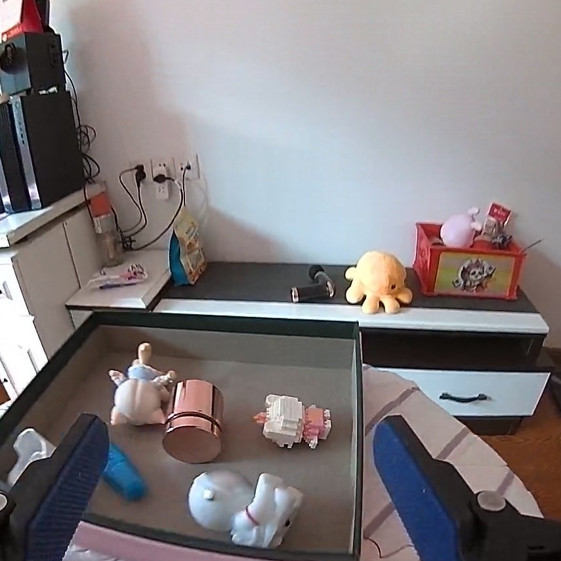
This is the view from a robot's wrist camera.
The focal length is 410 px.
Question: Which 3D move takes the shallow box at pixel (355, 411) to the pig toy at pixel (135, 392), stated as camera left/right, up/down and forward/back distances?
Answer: 176mm left; 9mm up; 36mm forward

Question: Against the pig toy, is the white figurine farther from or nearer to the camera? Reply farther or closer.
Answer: Closer

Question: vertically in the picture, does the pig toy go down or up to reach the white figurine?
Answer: Down

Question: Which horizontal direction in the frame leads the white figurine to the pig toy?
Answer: Left

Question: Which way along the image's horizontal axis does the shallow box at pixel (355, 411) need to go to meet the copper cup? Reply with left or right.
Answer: Left

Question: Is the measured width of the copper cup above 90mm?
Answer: No

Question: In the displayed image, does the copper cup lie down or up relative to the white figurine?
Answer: Up

